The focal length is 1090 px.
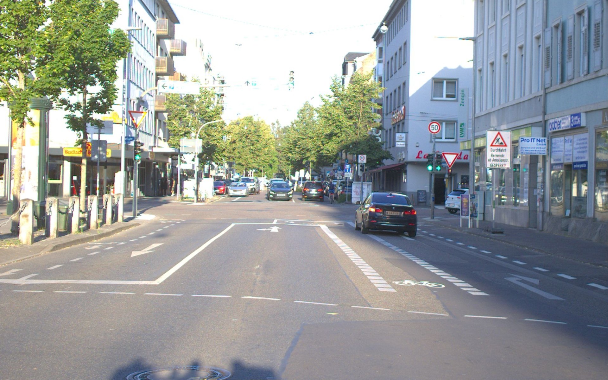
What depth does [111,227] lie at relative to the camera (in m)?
34.1

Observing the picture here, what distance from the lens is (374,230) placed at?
3533 cm

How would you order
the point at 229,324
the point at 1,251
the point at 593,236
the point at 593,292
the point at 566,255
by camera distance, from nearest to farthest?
1. the point at 229,324
2. the point at 593,292
3. the point at 1,251
4. the point at 566,255
5. the point at 593,236

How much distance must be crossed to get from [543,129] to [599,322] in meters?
25.8

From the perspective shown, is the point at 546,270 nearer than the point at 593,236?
Yes

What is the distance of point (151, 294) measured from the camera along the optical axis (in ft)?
46.9

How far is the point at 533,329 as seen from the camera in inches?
464

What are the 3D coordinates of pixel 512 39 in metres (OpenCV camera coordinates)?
(8.93, -6.19, 45.94)

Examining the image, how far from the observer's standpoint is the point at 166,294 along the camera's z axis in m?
14.3

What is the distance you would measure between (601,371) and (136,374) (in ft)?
12.6

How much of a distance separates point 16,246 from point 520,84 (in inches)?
1011

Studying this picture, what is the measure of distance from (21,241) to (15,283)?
30.9ft

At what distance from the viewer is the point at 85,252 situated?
23851mm

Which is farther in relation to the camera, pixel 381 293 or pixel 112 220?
pixel 112 220

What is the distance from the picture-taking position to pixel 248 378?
8250mm

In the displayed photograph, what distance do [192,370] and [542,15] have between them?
1357 inches

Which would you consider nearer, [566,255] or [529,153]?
[566,255]

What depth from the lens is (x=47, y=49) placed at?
27.0 m

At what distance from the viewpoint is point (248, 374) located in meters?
8.33

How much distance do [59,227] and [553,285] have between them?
17.5m

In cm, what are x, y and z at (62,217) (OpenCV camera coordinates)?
(-612, 79, 2775)

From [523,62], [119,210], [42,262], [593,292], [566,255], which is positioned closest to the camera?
[593,292]

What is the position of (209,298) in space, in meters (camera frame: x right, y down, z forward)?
(-1.18, 1.42, 13.89)
